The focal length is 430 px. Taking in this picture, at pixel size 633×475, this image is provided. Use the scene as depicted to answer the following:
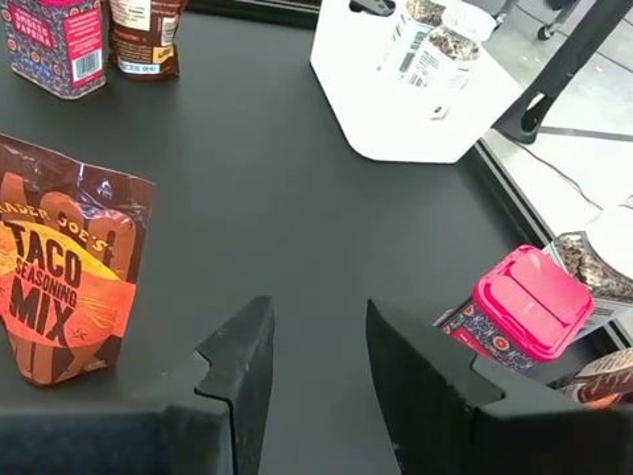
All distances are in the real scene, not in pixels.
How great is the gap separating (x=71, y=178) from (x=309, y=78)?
36.0 cm

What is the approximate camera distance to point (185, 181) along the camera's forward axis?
31.1cm

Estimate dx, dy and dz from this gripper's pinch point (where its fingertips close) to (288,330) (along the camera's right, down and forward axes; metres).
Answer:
(-0.019, 0.038, 0.151)

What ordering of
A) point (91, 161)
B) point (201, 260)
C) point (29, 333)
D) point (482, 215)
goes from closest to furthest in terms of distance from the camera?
point (29, 333), point (201, 260), point (91, 161), point (482, 215)

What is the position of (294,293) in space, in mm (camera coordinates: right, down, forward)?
(-15, 37, 279)

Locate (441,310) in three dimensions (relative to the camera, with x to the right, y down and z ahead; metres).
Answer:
(0.087, 0.052, 0.310)

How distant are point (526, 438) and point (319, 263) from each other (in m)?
0.255

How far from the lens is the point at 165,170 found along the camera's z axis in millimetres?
311

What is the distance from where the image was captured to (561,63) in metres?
2.158

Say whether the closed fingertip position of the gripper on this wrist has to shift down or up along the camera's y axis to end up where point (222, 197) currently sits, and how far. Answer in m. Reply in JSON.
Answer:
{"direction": "up", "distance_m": 0.049}

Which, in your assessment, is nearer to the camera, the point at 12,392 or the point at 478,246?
the point at 12,392

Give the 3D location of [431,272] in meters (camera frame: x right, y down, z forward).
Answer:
(0.086, 0.026, 0.331)

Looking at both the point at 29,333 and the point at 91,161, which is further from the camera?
the point at 91,161

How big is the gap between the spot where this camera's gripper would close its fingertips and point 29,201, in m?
0.112

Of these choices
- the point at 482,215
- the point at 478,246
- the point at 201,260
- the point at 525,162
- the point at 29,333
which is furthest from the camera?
the point at 525,162

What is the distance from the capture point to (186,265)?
266 mm

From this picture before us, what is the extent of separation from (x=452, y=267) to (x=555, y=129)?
2.676m

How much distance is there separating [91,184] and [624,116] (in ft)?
11.976

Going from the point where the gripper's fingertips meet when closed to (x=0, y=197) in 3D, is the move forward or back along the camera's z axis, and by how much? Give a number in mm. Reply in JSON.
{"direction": "forward", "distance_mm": 33}

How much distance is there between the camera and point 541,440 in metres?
0.045

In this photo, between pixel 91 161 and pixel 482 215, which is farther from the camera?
pixel 482 215

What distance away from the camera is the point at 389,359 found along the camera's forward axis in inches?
3.42

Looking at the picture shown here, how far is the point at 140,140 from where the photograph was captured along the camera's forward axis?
1.057 feet

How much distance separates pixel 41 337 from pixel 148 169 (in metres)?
0.160

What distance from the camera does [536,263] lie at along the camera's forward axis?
24.1cm

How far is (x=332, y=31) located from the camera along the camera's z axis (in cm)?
42.2

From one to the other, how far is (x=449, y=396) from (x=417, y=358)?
0.011m
